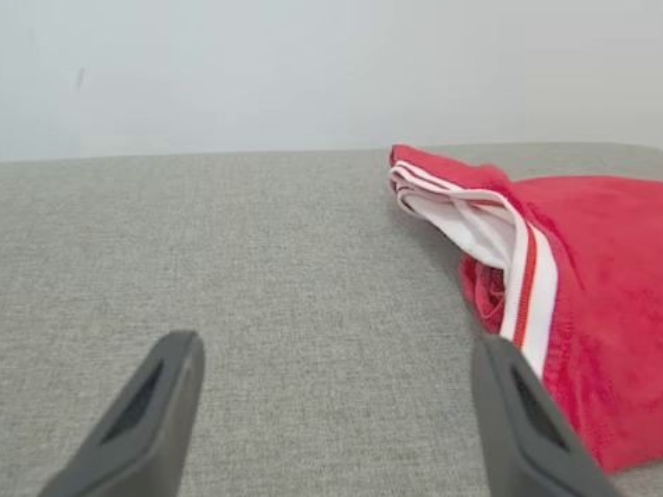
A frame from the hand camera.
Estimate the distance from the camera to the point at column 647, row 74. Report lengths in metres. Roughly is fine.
The depth is 0.64 meters.
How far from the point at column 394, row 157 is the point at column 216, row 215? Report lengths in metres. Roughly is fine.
Roughly 0.09 meters in a straight line.
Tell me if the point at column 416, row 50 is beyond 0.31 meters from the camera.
yes
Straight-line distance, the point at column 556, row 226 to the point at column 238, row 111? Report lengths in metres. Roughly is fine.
approx 0.41 meters
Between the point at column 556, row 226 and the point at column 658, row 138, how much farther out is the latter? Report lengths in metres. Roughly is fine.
Roughly 0.41 meters.
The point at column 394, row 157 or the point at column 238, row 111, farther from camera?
The point at column 238, row 111 is farther.
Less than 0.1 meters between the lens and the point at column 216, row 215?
no
